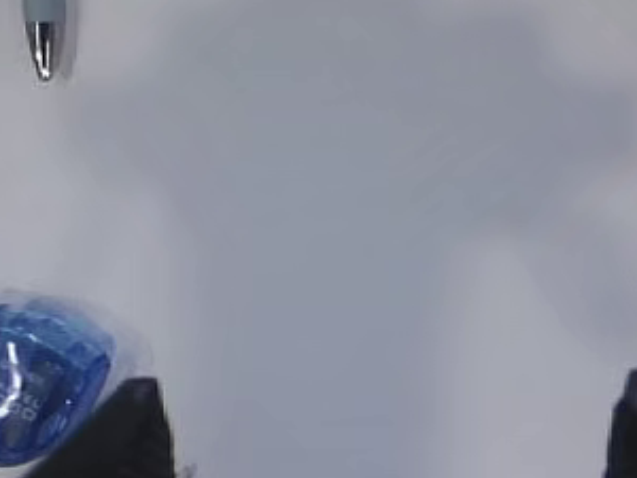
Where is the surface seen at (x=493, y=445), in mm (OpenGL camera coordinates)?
(49, -58, -294)

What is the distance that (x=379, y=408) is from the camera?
0.299 meters

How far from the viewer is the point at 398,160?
30.1cm

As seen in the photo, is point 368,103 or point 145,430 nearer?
point 145,430

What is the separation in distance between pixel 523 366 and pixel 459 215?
1.83 inches

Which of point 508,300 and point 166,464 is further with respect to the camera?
point 508,300

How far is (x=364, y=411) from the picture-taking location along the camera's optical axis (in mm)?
299

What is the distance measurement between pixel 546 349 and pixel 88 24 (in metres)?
0.165

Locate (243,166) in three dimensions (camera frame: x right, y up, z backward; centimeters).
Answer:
(-2.2, 2.1, -30.7)

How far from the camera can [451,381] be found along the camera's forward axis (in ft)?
0.973

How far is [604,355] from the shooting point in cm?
29.2

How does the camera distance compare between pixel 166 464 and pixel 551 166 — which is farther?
pixel 551 166

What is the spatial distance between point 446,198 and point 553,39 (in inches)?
2.20

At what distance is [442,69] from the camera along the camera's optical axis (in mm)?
301

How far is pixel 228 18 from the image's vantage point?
310 mm

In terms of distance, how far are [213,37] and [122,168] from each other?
0.155 ft

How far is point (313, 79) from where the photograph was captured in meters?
0.306

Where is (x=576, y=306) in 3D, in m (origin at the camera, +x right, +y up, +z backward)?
(0.073, -0.019, -0.293)

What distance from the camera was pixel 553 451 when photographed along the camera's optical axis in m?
0.292

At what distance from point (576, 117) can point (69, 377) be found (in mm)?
160

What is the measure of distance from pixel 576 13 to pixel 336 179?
8.5 cm
